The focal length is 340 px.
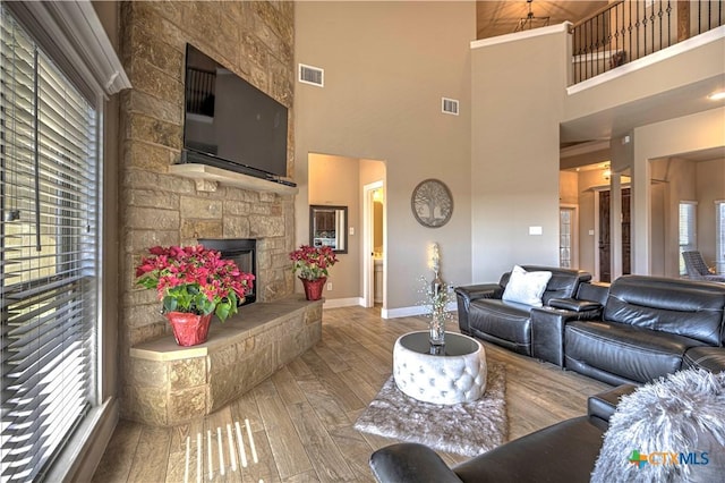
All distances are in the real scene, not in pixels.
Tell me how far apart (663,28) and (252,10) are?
5.91 meters

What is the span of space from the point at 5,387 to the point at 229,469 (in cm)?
105

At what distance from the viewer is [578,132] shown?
5594 millimetres

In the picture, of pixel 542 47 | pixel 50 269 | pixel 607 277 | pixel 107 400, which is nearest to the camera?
pixel 50 269

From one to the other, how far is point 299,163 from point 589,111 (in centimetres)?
419

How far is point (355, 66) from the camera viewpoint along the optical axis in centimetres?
481

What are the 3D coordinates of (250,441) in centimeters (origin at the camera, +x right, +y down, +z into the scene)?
(-66, 119, 200)

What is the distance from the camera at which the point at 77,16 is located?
151 cm

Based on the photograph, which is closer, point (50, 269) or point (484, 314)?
point (50, 269)

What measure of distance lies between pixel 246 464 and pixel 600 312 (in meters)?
3.31

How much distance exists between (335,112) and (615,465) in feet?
15.2

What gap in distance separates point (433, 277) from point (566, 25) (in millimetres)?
4317

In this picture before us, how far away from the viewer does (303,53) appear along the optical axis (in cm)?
439

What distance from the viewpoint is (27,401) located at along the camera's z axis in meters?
1.27

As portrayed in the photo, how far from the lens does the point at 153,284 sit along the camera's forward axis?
2127mm

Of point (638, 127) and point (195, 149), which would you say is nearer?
point (195, 149)

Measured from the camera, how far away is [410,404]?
7.82 ft

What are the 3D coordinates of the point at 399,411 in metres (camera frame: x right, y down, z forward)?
(0.25, 1.16, 2.30)

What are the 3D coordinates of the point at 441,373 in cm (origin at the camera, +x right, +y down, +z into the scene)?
(55, 92, 235)

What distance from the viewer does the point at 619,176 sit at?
20.5 feet

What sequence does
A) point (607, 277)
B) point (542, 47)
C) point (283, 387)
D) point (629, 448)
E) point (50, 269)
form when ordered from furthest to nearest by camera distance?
point (607, 277) → point (542, 47) → point (283, 387) → point (50, 269) → point (629, 448)

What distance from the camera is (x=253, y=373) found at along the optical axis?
269cm
